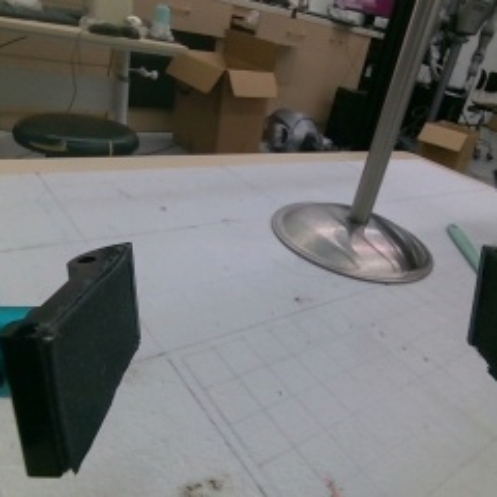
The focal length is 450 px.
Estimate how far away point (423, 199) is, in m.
0.561
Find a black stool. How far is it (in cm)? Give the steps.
Location: (59, 133)
Edge pixels: (13, 134), (135, 134)
Size in the image = 135 - 13 = 122 px
Actual size ≈ 29.8 cm
Distance = focal length × actual size / size in the image = 450 × 29.8 / 122 = 109.9 cm
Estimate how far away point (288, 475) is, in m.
0.190
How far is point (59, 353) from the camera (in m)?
0.066
